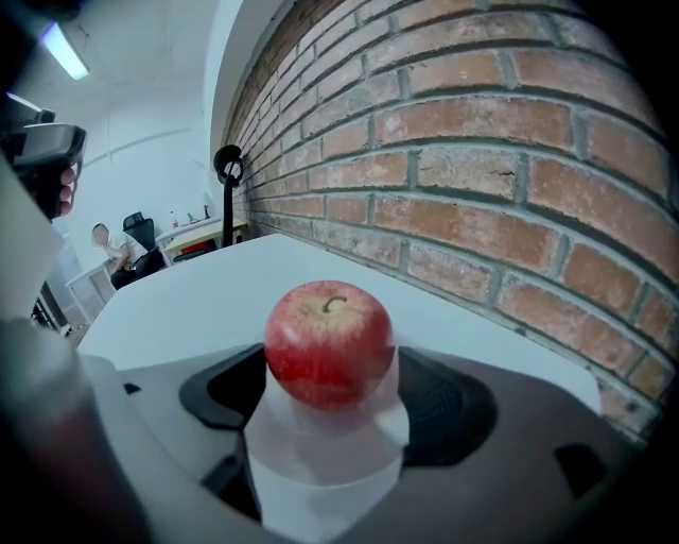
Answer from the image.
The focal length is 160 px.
### Distance of the spot at (193,265) from the lens?
14.3 inches

### Of the spot at (472,206) and the apple near (327,343), is the latter farther from the camera? Return a boolean.
false

### From the camera, how far is the spot at (275,240)?
19.6 inches

### Can you tell how far the spot at (410,140) is from the camera?
6.0 inches

### Give me the direct distance from the apple near (327,343) to the spot at (229,339).
6.3 inches

### need distance the spot at (430,146) to the spot at (193,265)
22.4 inches

### Is the spot at (229,339) nearer than 10 inches to the camera or not? Return a boolean.
true

